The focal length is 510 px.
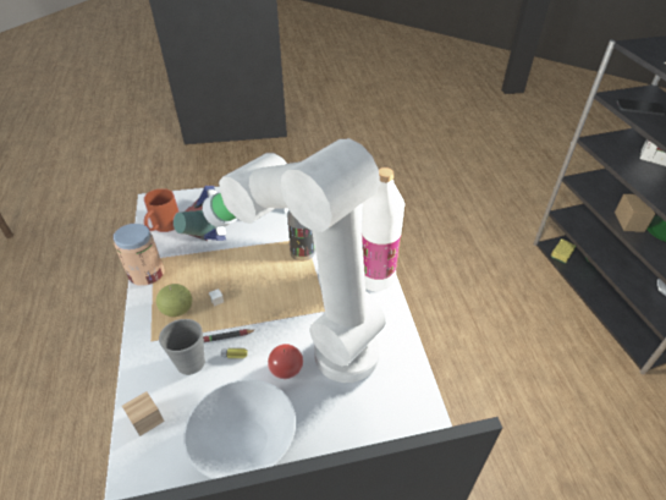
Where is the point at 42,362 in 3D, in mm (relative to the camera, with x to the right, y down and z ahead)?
(-968, 381, 1817)

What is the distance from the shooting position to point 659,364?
1.741 m

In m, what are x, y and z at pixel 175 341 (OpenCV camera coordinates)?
(-0.310, 0.184, 1.049)

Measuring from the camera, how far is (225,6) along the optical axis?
2347 mm

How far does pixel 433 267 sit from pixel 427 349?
42.5 cm

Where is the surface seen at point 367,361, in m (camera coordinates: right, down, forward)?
(0.070, 0.226, 1.025)

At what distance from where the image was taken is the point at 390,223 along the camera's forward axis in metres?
1.061

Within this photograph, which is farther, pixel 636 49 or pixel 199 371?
pixel 636 49

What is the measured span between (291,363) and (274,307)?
0.665 feet

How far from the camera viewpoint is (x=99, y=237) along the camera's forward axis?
89.09 inches

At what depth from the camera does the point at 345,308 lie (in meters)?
0.920

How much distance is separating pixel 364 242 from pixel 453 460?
49.9cm

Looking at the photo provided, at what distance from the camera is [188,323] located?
3.394 feet

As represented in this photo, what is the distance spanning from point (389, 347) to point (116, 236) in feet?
2.072

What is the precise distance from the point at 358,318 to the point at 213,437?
13.32 inches

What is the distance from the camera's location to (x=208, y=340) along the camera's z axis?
1.099m

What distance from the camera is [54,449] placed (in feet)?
5.231

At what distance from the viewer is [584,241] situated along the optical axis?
1958mm

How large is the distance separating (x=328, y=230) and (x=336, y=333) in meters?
0.223
